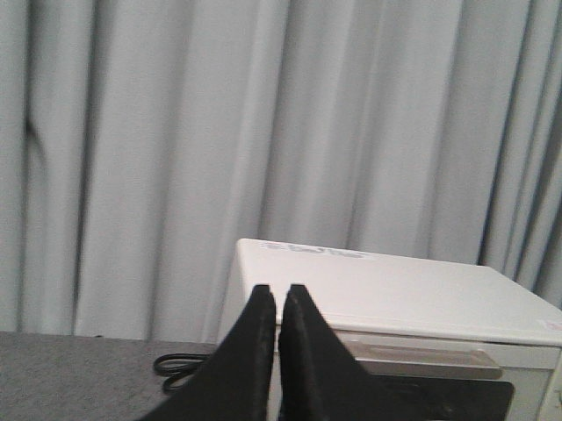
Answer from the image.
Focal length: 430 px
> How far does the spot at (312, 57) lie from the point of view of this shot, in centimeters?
Roughly 63.7 cm
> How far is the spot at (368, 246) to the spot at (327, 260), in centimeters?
Roughly 20.7 cm
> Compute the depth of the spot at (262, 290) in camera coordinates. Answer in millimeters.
Roughly 105 mm
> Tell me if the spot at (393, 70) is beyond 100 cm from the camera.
No
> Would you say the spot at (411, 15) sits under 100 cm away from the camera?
Yes
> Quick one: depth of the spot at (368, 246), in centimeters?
Roughly 69.6 cm
